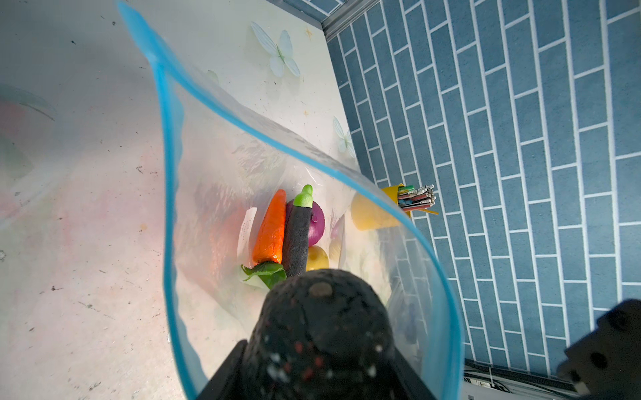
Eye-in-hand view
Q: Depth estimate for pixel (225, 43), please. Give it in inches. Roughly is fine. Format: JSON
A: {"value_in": 13}
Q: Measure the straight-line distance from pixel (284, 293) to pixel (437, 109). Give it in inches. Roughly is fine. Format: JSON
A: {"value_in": 25}
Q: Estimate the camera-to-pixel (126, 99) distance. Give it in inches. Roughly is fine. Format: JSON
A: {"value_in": 9}
